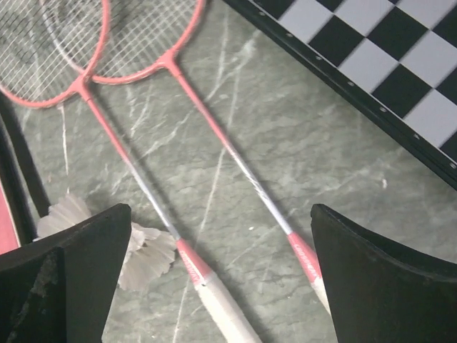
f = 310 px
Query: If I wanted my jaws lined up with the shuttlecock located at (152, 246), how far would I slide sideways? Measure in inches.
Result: Left: 2.9 inches
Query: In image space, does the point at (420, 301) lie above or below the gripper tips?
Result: Below
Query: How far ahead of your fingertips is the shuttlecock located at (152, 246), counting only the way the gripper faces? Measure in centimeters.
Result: 6.0 centimeters
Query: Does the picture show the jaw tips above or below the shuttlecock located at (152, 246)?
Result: Above
